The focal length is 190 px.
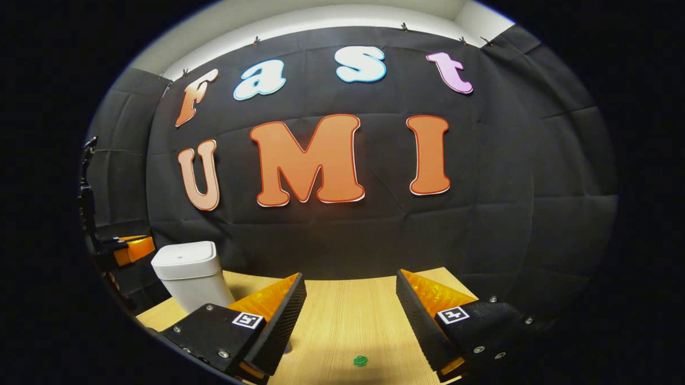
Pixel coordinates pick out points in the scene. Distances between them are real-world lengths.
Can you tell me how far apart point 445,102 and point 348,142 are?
366 mm

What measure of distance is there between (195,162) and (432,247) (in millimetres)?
879

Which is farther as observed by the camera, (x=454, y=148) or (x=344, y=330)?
(x=454, y=148)

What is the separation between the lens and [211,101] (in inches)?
17.47

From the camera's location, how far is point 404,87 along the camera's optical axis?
45.6cm

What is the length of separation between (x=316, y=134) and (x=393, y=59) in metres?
0.409

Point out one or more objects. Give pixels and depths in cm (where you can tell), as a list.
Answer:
- light wood-grain worktop (343, 315): 38.6 cm
- pale wall (321, 13)

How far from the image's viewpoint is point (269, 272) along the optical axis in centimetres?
55.8

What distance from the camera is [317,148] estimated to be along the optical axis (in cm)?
47.0

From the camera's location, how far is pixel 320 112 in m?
0.461

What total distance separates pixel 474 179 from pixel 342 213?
458 millimetres

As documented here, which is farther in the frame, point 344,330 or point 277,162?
point 277,162

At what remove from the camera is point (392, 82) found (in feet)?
1.488

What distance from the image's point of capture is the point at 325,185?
0.486 meters

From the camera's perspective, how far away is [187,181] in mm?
484

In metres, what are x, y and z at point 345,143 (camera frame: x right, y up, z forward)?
(0.007, 0.148, 0.470)

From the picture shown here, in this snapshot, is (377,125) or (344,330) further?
(377,125)

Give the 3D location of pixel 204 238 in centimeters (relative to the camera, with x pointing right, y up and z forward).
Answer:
(-50.9, -19.2, 51.8)
